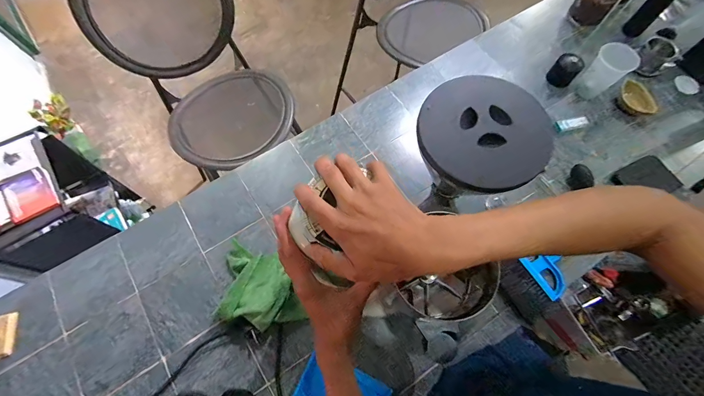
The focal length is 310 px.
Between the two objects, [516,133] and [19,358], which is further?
[19,358]

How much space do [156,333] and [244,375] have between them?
203 mm

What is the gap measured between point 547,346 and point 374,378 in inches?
13.41

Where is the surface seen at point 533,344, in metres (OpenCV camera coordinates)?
(0.352, 0.284, 0.610)

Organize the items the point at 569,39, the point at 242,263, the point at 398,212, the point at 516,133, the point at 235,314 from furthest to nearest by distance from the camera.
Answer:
the point at 569,39 → the point at 242,263 → the point at 235,314 → the point at 516,133 → the point at 398,212

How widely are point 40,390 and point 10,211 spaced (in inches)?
27.69

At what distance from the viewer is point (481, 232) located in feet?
1.079

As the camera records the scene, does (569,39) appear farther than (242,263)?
Yes

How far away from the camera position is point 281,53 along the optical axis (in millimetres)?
2379

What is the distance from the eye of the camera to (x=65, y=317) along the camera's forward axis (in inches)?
25.88

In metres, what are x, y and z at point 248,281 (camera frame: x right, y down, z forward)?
(-0.206, 0.167, 0.626)

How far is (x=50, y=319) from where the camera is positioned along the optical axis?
0.656 meters

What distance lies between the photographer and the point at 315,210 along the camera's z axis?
0.333 m

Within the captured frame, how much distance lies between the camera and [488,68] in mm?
881

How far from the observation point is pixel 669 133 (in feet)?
2.658

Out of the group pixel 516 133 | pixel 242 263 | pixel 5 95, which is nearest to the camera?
pixel 516 133

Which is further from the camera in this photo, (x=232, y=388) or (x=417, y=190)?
(x=417, y=190)

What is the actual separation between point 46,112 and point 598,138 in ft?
8.848

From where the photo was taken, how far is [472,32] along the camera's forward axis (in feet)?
4.253

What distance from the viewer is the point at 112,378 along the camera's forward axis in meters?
0.608

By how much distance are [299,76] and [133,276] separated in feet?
6.919

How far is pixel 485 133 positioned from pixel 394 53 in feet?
2.717

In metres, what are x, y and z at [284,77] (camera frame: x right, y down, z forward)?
(-0.528, -0.945, 2.456)
